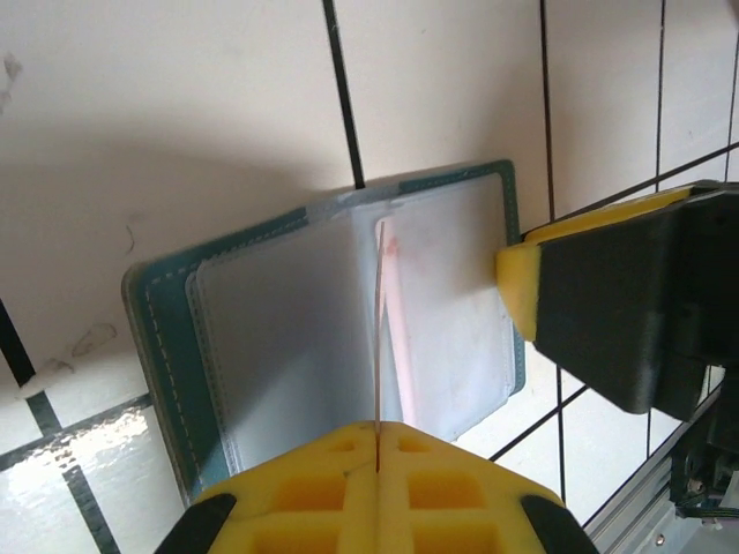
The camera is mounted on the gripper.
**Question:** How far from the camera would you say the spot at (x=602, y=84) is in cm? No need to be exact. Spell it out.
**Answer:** twenty-one centimetres

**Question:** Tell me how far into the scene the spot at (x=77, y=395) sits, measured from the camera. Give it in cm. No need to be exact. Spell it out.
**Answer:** eleven centimetres

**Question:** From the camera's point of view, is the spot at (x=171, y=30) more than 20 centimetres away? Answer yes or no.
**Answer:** no

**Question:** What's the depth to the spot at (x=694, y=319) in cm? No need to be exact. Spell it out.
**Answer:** twelve centimetres

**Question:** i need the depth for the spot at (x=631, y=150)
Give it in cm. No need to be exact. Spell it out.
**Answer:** twenty-four centimetres

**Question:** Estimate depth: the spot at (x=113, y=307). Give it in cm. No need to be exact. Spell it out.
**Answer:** eleven centimetres

